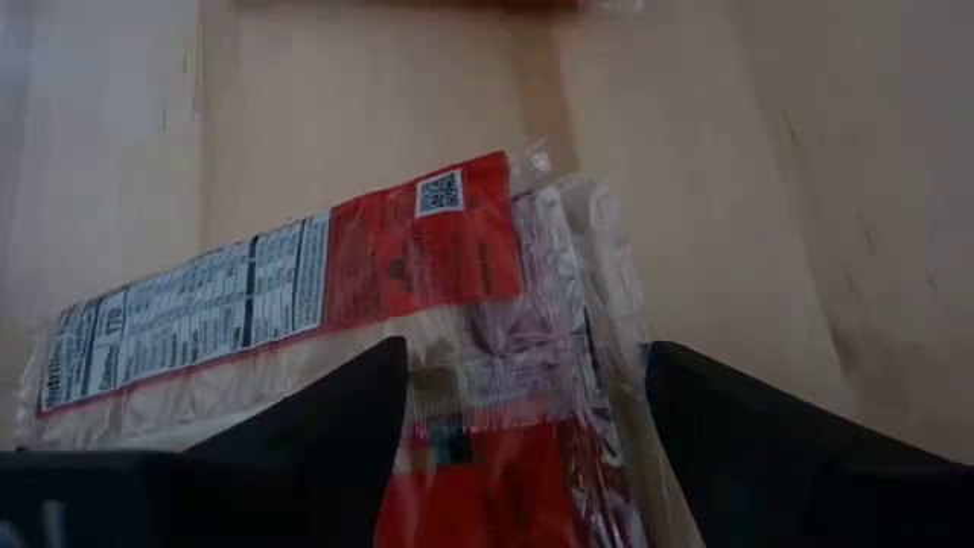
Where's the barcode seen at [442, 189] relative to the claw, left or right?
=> Left
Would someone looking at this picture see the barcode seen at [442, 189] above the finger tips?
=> Yes
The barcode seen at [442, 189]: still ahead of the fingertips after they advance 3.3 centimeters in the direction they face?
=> No
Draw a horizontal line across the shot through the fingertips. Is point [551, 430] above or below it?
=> Below
